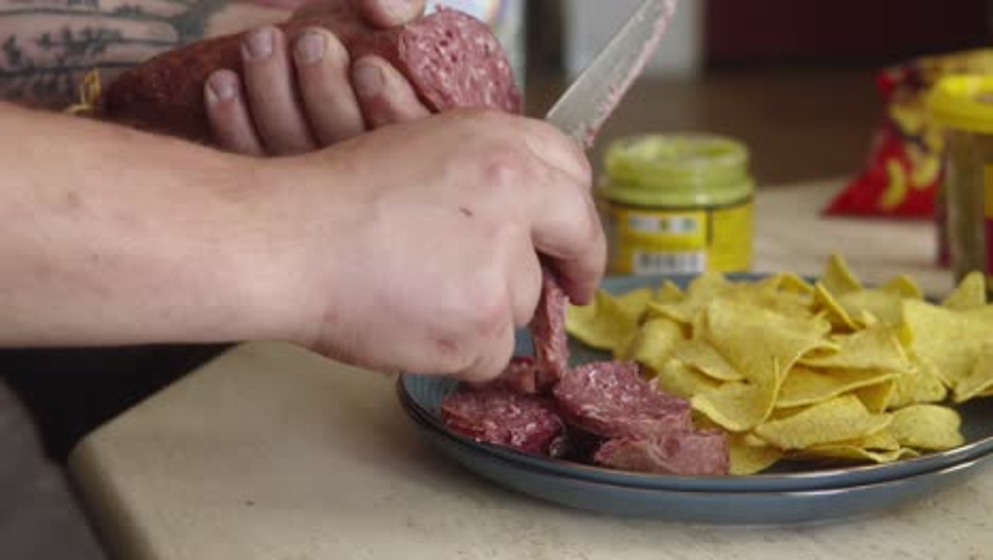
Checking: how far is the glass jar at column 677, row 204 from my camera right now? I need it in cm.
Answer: ~117.5 centimetres
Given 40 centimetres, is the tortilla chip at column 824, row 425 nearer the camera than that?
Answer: nope
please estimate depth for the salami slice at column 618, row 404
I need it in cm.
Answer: ~89.0 centimetres
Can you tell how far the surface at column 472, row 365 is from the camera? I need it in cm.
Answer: ~83.3 centimetres
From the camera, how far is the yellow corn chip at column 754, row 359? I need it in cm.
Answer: ~94.2 centimetres
